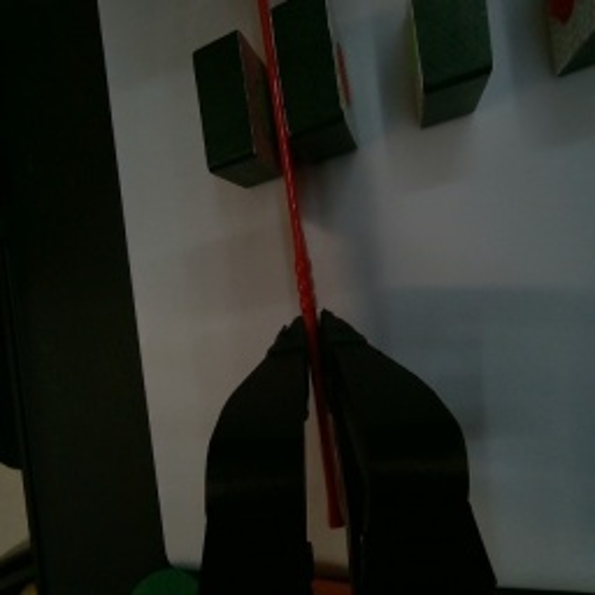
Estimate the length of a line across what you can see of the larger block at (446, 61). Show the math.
Physical size ≈ 2.2 cm
Edges: (417, 64), (491, 57)
Size in pixels = √((491 − 417)² + (64 − 57)²) = 74 px
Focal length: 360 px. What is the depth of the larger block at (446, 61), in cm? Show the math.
Distance from the camera = focal length × physical size / size in pixels = 360 × 2.2 / 74 = 10.7 cm
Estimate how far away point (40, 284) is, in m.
0.235
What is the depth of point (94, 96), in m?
0.212
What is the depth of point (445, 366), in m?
0.157
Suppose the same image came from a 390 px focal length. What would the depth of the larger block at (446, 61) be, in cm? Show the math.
Distance from the camera = focal length × physical size / size in pixels = 390 × 2.2 / 74 = 11.6 cm
